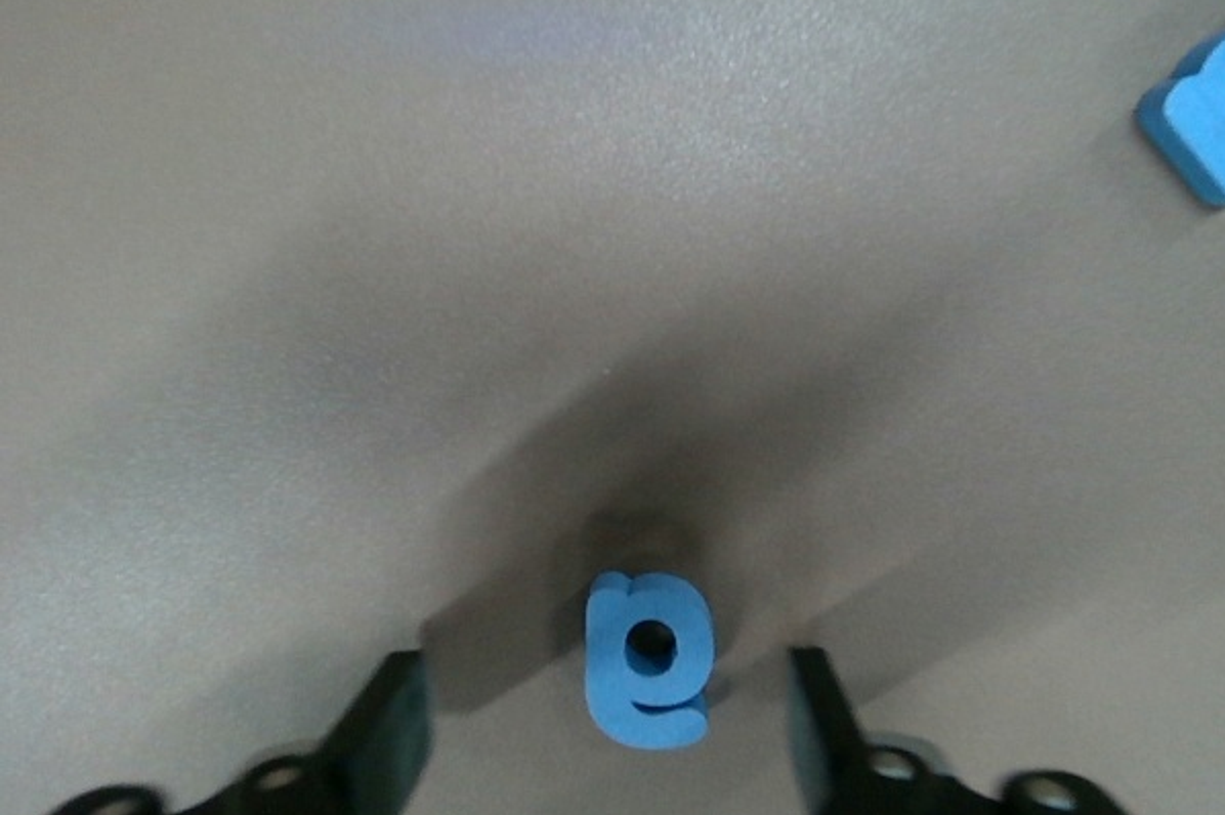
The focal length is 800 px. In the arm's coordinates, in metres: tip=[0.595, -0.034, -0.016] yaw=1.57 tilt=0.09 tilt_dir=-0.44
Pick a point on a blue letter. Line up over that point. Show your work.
Blue letter: pixel (650, 656)
Where the gripper would land: (608, 674)
Gap right in the picture ≈ 0.009 m
Gap up in the picture ≈ 0.016 m
Picture right, in the arm's axes = (cos(yaw), sin(yaw)) = (cos(1.57), sin(1.57)) = (0.001, 1.000)
Picture up, in the arm's axes = (-sin(yaw), cos(yaw)) = (-1.000, 0.001)
Move = gap right · picture right + gap up · picture up = 0.009 · (0.001, 1.000) + 0.016 · (-1.000, 0.001) = (-0.016, 0.009) m
Goal = tip + move = (0.595, -0.034) + (-0.016, 0.009) = (0.579, -0.025) m
Length of the move = √((-0.016)² + 0.009²) = 0.018 m
Lined up before moving (within 0.02 m)? 0.018 < 0.02, so yes
